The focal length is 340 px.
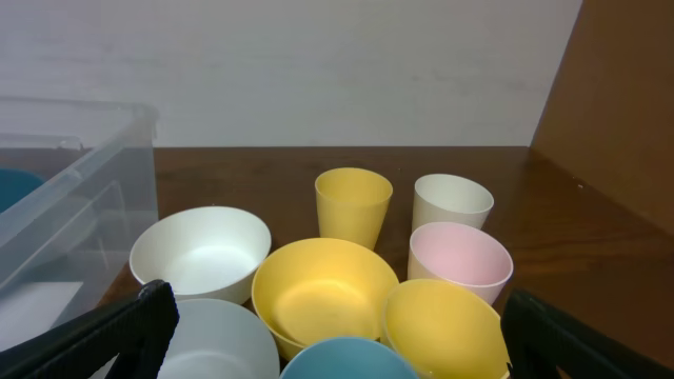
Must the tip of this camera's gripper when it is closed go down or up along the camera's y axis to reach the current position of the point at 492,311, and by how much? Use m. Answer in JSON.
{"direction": "down", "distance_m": 0.042}

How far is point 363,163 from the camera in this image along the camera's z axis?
584 mm

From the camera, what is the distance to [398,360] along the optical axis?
18.2 centimetres

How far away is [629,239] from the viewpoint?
443 mm

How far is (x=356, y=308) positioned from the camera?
314mm

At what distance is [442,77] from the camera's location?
0.61 meters

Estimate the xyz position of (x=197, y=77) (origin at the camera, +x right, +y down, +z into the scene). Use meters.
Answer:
(-0.218, -0.177, 0.542)

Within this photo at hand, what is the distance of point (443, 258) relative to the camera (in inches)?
12.29

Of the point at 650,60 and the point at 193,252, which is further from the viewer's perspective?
the point at 650,60

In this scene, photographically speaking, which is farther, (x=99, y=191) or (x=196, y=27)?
(x=196, y=27)

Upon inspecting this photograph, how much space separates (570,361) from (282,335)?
25.2cm

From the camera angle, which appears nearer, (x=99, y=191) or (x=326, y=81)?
(x=99, y=191)

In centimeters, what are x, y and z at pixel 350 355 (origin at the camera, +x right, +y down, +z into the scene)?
(0.9, 9.5, 19.3)

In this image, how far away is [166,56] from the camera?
1.709 ft

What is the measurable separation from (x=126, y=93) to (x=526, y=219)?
62.7 centimetres

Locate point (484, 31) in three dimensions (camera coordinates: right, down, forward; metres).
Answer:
(0.259, -0.270, 0.583)

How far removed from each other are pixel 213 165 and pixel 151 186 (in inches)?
6.78

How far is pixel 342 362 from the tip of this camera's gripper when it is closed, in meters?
0.12

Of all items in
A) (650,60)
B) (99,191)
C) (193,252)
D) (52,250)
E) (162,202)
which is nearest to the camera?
(52,250)

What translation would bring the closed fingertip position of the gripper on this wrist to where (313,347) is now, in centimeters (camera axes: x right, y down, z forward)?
(-1.1, 5.1, 8.8)

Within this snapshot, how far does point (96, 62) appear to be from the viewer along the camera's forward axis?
0.51m

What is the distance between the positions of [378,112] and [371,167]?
0.12 metres

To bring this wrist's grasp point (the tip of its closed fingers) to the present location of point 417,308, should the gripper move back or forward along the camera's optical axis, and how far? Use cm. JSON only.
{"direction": "forward", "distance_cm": 14.5}

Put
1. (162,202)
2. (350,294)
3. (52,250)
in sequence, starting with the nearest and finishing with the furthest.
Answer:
(52,250)
(350,294)
(162,202)

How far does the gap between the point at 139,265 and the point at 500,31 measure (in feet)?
2.10

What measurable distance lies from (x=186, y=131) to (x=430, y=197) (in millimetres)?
427

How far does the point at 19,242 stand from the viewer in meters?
0.20
